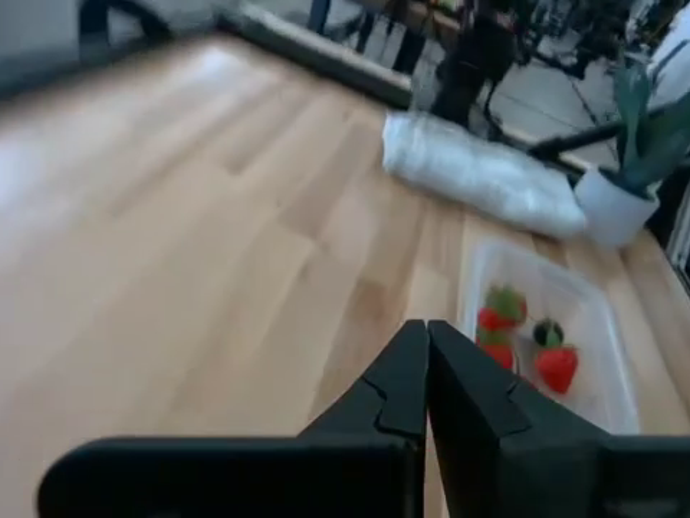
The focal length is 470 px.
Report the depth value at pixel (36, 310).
Close to 10.9 inches.

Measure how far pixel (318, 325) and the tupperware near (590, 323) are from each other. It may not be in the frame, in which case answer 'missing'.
Just about 8.9 inches.

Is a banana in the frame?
no

